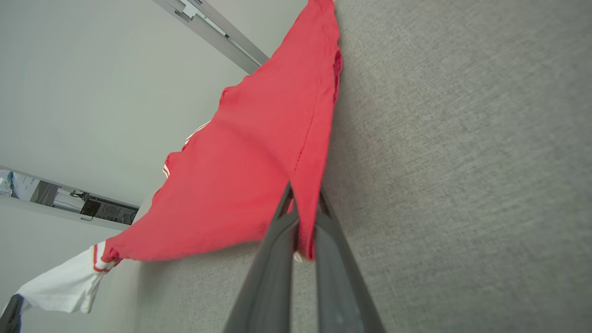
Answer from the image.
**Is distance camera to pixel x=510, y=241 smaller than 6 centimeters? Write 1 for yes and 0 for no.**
0

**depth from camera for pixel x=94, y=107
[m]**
Approximately 0.722 meters.

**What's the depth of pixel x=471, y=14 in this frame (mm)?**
Somewhere near 130 millimeters.

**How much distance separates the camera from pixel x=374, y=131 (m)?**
Depth: 0.144 meters.

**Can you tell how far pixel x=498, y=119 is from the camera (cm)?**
Roughly 10.0 centimeters.

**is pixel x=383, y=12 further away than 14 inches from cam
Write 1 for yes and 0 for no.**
0

